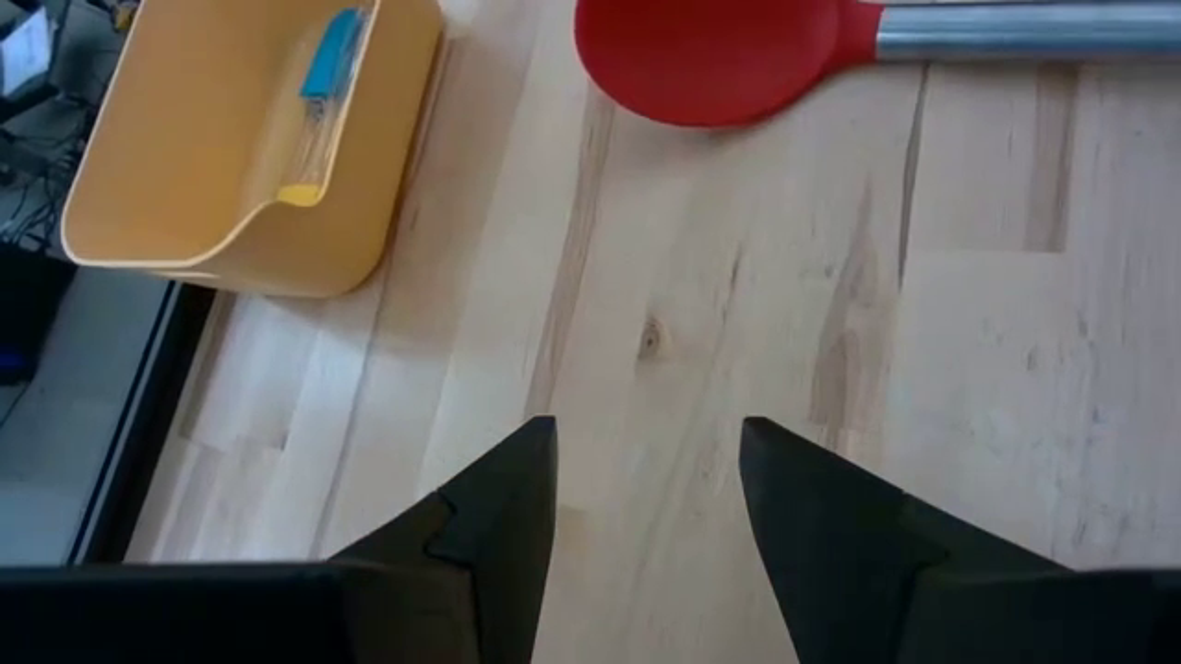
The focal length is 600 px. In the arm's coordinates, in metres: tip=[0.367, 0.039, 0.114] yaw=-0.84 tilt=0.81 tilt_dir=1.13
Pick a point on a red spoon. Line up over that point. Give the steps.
Red spoon: pixel (703, 63)
Where the gripper would land: (747, 504)
Gap right in the image ≈ 0.006 m, ignoring height (the point only appears left of the landing spot because of the viewpoint)
Gap up in the image ≈ 0.155 m
Image right, in the arm's axes = (cos(yaw), sin(yaw)) = (cos(-0.84), sin(-0.84)) = (0.667, -0.745)
Image up, in the arm's axes = (-sin(yaw), cos(yaw)) = (0.745, 0.667)
Move = gap right × image right + gap up × image up = 0.006 × (0.667, -0.745) + 0.155 × (0.745, 0.667) = (0.119, 0.099) m
New position = tip + move = (0.367, 0.039) + (0.119, 0.099) = (0.486, 0.138) m
Length of the move = √(0.119² + 0.099²) = 0.155 m
Lined up before the move (within 0.02 m)? 0.155 ≥ 0.02, so no
